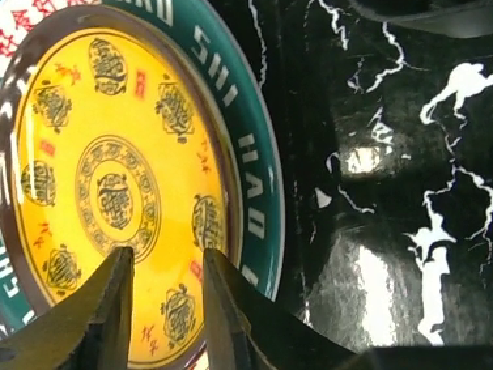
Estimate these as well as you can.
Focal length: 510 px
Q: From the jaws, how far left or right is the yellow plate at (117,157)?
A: Approximately 2.1 cm left.
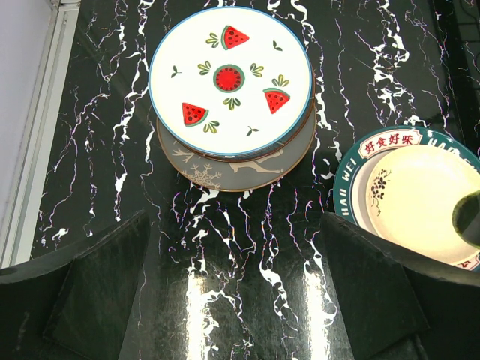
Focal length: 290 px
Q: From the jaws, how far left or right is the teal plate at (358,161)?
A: Approximately 15.5 cm right.
